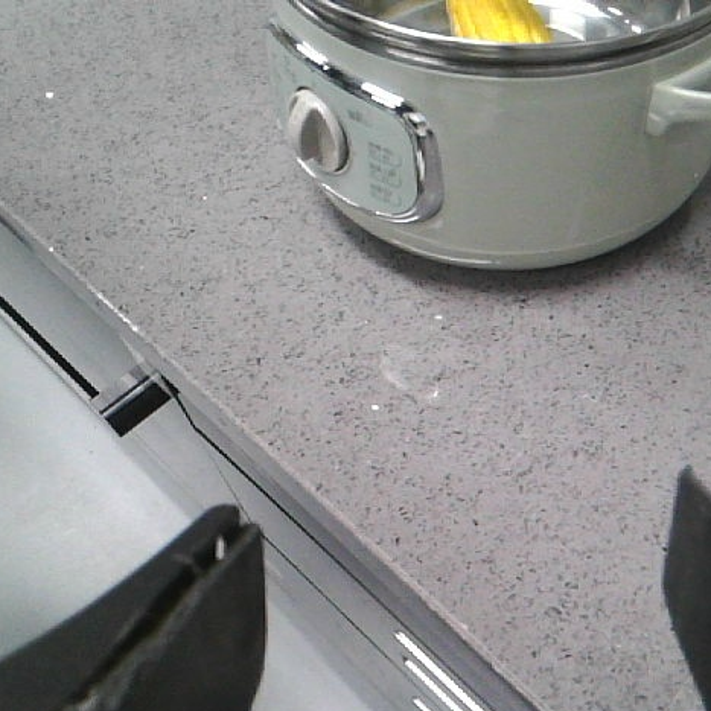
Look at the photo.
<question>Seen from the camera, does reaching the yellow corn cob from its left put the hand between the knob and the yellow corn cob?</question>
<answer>Yes</answer>
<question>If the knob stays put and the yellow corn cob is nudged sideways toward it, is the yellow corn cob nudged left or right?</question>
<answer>Left</answer>
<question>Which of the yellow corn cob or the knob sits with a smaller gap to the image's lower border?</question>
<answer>The knob</answer>
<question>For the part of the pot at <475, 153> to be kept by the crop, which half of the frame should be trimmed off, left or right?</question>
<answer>Left</answer>
